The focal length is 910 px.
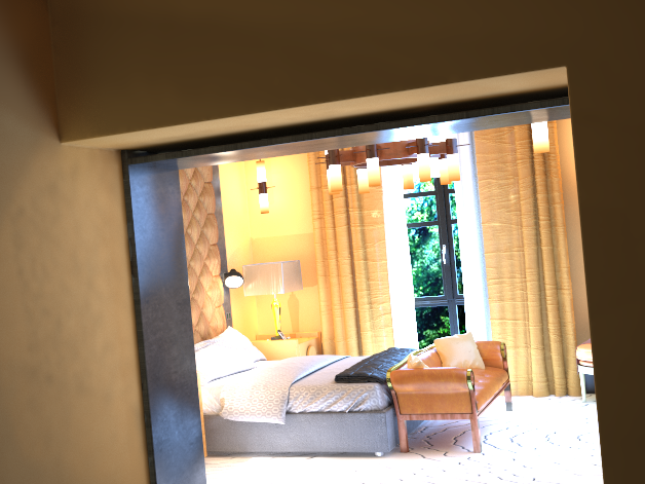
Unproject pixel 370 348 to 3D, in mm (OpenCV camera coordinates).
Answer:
(463, 1039, 8872)

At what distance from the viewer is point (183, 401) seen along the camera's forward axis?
546 centimetres

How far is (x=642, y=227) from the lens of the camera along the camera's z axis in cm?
365

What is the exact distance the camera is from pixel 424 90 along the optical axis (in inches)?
158

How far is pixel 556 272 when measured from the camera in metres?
8.32

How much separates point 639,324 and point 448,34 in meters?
1.43

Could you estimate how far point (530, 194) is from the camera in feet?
27.2

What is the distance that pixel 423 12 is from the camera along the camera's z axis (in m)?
3.93

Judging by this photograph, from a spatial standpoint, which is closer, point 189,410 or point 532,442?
point 189,410

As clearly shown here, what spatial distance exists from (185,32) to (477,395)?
3.57 meters

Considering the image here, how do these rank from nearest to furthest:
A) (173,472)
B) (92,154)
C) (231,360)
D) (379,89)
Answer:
(379,89), (92,154), (173,472), (231,360)

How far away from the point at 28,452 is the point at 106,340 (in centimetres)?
83

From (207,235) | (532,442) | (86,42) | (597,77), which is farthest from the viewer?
(207,235)

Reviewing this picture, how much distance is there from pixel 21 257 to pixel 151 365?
3.94 feet

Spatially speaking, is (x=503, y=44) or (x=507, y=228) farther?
(x=507, y=228)

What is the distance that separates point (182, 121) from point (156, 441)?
190 cm

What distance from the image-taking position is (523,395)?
844 centimetres

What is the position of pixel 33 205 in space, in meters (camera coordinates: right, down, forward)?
(-1.39, -0.18, 4.35)

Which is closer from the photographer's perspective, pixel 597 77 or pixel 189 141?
pixel 597 77

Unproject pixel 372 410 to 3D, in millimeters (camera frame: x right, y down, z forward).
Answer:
(357, 1210, 6548)

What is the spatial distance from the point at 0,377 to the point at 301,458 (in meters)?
3.11

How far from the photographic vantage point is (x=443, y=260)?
29.8ft

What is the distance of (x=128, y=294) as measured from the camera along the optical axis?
16.6 feet
